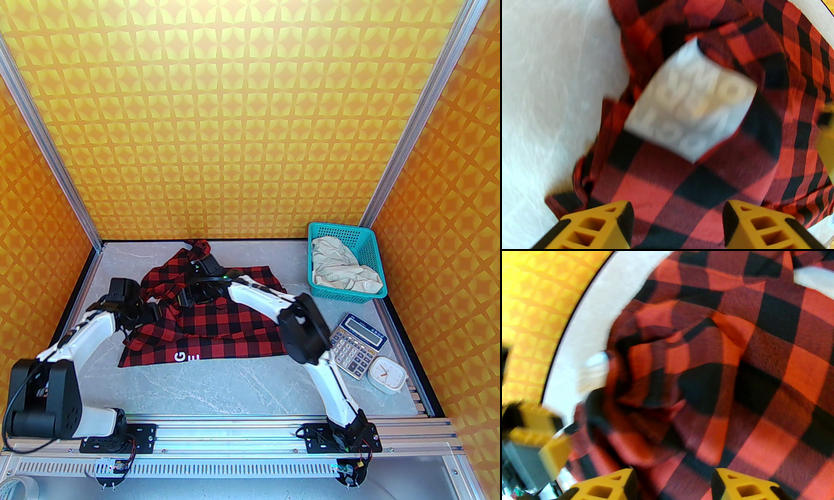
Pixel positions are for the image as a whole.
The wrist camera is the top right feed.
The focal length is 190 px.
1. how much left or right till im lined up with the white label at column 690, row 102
Right by 0.015 metres.
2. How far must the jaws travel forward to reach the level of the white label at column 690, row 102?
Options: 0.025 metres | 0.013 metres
0.025 metres
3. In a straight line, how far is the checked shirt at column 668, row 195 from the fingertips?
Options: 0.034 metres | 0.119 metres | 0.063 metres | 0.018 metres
0.034 metres
